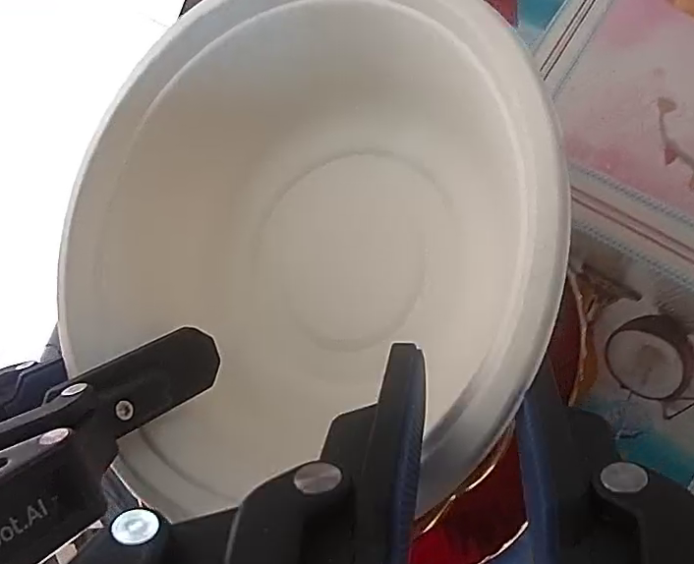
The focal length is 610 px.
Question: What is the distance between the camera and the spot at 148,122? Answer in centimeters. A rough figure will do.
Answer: 18

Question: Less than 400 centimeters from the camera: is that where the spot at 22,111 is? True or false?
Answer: true

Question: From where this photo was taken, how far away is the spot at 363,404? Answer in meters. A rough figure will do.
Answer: 0.16

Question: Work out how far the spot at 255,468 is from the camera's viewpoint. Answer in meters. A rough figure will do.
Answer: 0.16

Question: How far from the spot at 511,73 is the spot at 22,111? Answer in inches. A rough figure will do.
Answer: 90

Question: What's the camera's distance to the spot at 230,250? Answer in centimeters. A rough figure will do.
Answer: 19

